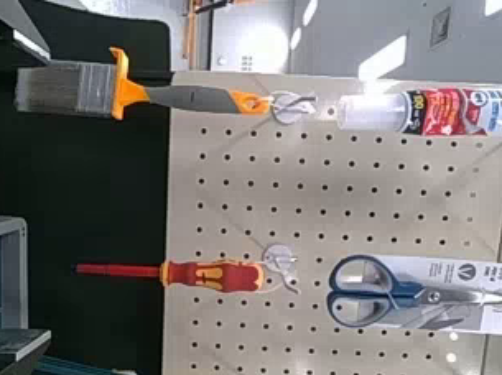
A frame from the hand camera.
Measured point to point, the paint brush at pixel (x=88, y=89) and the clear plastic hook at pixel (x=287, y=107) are 21 cm apart.
